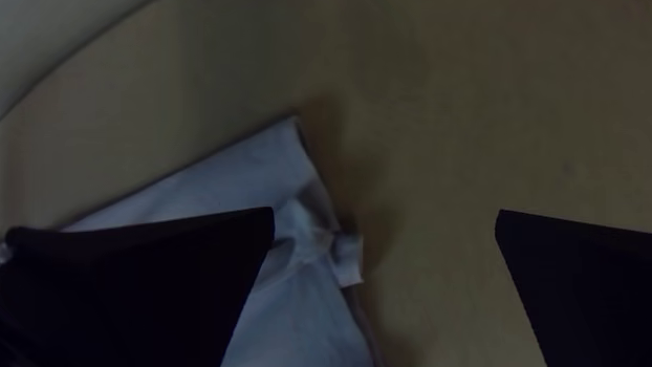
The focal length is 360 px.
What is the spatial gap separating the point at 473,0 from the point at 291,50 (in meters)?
0.133

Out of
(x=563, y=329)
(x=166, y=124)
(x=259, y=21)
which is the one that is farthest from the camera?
(x=166, y=124)

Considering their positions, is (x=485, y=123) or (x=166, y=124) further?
(x=166, y=124)

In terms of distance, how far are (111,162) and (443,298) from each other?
0.965 ft

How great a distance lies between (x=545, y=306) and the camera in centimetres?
7.5

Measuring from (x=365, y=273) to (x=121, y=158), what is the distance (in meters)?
0.229

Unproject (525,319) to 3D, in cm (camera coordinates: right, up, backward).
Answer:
(12.5, -9.5, -19.9)

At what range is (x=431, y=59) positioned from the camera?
21.6cm

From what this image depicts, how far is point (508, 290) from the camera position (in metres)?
0.202

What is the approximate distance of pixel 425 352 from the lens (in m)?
0.217

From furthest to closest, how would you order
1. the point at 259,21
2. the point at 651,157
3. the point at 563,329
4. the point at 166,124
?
the point at 166,124
the point at 259,21
the point at 651,157
the point at 563,329

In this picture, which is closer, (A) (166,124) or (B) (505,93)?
(B) (505,93)

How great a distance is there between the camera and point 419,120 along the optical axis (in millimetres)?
218

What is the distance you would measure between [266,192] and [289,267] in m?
0.053

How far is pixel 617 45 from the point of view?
0.178 metres

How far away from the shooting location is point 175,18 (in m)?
0.275

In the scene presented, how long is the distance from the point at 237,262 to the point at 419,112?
0.164 meters

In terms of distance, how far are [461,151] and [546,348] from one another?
0.155 metres

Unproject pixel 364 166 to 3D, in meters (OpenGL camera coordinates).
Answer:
(0.024, 0.011, -0.228)

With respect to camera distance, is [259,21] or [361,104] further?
[259,21]

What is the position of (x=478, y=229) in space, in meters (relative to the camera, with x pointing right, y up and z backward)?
(0.093, -0.030, -0.208)

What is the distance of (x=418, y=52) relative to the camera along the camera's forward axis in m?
0.219

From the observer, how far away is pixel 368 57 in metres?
0.228
